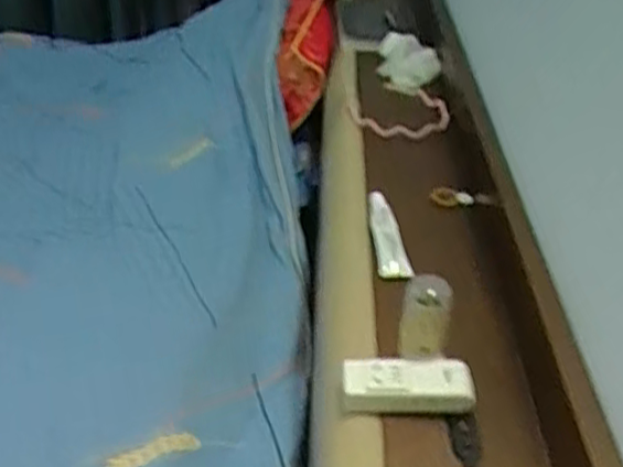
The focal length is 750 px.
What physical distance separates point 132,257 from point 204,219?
130 millimetres

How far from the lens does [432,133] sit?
938mm

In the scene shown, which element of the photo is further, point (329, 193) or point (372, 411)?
point (329, 193)

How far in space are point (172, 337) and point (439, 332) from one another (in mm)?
724

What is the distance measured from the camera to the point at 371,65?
3.629 ft

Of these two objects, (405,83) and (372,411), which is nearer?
(372,411)

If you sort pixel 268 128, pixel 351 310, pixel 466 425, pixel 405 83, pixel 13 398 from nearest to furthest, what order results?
pixel 466 425
pixel 351 310
pixel 405 83
pixel 268 128
pixel 13 398

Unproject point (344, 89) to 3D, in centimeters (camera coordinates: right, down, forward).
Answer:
(4.6, -20.1, 104.5)

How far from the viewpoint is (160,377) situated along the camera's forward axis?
4.242ft

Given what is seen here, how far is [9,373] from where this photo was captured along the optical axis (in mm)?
1298

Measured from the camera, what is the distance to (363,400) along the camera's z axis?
0.55 m

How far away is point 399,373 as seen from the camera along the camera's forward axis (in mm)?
556

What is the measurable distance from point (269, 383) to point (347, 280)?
159 mm

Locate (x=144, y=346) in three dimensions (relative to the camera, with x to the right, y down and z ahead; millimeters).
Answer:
(-282, 192, 1264)

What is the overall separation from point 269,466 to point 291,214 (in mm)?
462

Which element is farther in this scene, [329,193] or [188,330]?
[188,330]

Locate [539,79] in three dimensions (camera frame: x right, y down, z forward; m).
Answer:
(0.300, -0.202, 0.992)

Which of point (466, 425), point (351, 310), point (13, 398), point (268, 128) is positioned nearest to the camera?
point (466, 425)

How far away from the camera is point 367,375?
0.55 metres

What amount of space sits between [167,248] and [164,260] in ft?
0.11

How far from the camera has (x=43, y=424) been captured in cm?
142.1

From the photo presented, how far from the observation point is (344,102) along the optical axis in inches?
40.18

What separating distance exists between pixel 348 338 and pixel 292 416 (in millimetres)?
149
